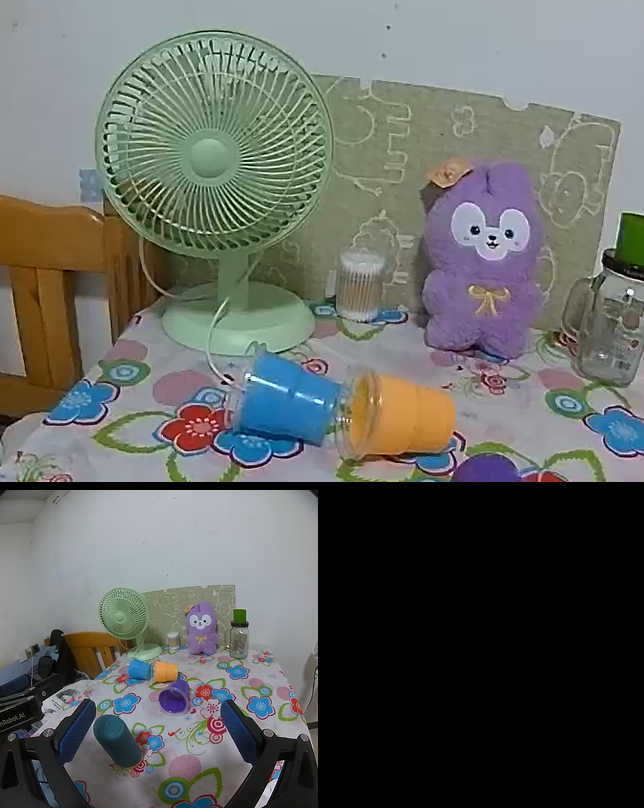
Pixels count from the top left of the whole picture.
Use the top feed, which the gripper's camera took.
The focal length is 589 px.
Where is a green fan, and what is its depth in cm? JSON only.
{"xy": [216, 193], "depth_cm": 51.0}
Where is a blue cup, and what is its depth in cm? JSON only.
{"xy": [288, 402], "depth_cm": 46.0}
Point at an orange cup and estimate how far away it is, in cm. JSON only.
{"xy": [396, 416], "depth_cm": 43.4}
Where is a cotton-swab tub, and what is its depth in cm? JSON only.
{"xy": [357, 285], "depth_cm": 69.9}
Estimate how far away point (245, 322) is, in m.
0.645
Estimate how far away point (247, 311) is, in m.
0.667
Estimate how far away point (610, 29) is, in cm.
55.9
